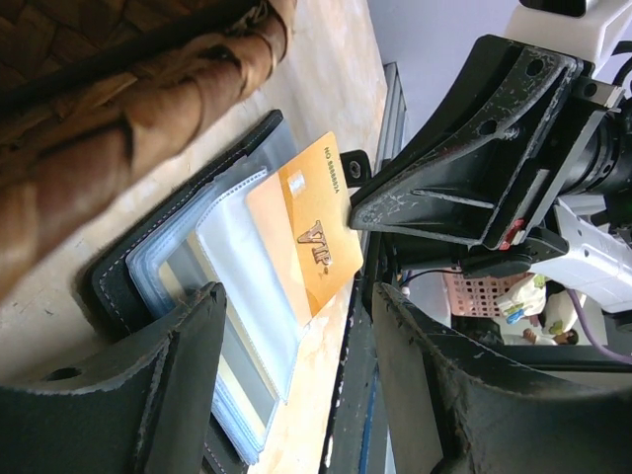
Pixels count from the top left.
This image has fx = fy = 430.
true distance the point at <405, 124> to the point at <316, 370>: 496mm
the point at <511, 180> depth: 224mm
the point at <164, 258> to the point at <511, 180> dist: 178mm
